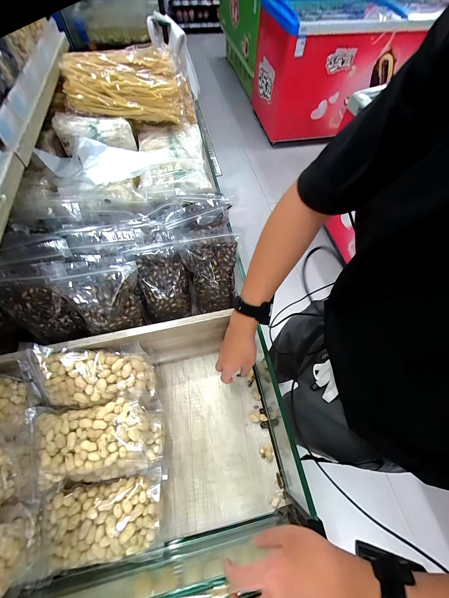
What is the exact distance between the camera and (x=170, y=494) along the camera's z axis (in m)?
0.42

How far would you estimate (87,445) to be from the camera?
356 mm

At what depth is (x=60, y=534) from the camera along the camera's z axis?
34.9cm

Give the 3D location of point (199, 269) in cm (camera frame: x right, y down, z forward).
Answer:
(-5.5, -6.5, 49.1)

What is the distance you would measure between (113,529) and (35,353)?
12.37 inches

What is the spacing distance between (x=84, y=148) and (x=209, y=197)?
0.39m

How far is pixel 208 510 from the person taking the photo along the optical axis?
0.41 meters

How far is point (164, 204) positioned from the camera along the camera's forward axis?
507 mm

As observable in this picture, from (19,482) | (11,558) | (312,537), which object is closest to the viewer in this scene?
(312,537)

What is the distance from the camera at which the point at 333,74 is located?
1683 millimetres

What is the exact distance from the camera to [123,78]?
608mm

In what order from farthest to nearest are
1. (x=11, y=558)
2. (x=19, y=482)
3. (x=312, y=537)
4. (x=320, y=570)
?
1. (x=19, y=482)
2. (x=11, y=558)
3. (x=312, y=537)
4. (x=320, y=570)

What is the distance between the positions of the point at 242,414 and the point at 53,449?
340 millimetres

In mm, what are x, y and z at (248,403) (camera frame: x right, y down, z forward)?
(54, 234, 494)

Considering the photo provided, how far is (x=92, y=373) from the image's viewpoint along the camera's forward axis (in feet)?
1.32

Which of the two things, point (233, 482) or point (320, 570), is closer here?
point (320, 570)

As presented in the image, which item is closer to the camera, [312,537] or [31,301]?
[312,537]

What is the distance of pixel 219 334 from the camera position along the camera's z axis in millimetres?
537

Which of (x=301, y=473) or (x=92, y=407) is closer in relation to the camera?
(x=92, y=407)

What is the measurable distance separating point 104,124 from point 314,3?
226.1cm

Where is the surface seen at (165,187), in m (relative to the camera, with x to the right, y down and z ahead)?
(-0.143, -0.269, 0.532)

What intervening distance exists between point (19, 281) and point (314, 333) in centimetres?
57.1

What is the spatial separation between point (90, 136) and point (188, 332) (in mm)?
611
